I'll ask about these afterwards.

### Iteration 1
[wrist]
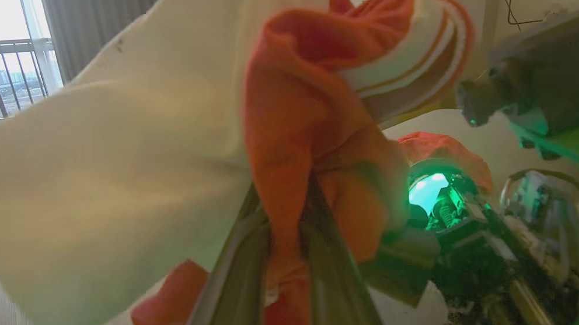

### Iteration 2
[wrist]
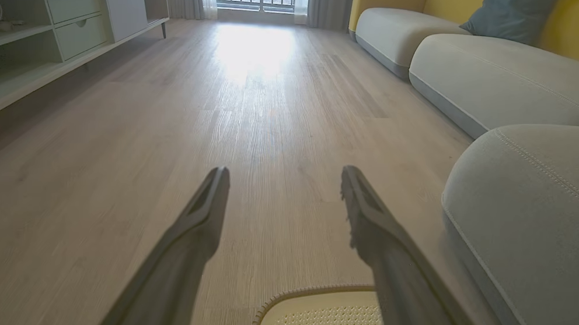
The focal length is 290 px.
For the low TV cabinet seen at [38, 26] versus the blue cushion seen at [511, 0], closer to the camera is the low TV cabinet.
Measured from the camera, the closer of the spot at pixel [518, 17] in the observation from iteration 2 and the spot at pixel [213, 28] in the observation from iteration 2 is the spot at pixel [518, 17] in the observation from iteration 2.
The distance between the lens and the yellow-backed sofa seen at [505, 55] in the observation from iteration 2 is 3.6 ft.
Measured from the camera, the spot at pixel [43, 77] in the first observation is 8.8 ft away.
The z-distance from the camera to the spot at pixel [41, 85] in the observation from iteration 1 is 8.8 ft.
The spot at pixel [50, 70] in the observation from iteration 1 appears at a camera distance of 8.9 ft.
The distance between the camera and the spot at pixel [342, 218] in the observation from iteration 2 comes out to 2.6 ft.
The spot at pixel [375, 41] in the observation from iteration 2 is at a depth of 7.0 ft.
